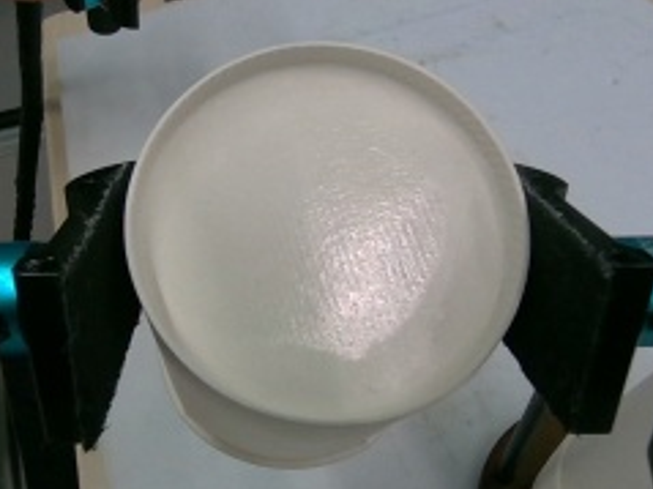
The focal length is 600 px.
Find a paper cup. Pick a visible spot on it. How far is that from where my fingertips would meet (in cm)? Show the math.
Where the fingertips would meet: at (308, 271), depth: about 11.2 cm
Paper cup: at (329, 217), depth: about 9.6 cm
Ahead = object depth - fingertip depth = 9.6 - 11.2 = -1.6 cm
Right of the fingertips: about 0.2 cm
Down from the fingertips: about -1.0 cm
Total distance = sqrt(ahead^2 + right^2 + down^2) = sqrt((-1.6)^2 + 0.2^2 + (-1.0)^2) = 1.9 cm
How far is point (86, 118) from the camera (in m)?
0.490
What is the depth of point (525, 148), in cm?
41.0
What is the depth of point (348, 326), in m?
0.090
